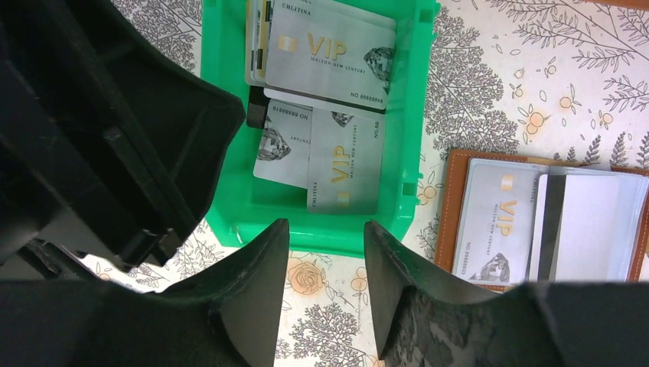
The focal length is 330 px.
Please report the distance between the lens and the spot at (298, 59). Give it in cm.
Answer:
Its depth is about 20.3cm.
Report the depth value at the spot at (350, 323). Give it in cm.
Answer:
Its depth is about 26.6cm.
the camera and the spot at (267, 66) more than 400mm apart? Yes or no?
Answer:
no
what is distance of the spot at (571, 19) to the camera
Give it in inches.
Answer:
Approximately 9.4in.
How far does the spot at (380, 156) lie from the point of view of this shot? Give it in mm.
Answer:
245mm or so.
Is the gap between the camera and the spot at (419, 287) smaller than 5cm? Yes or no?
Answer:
no
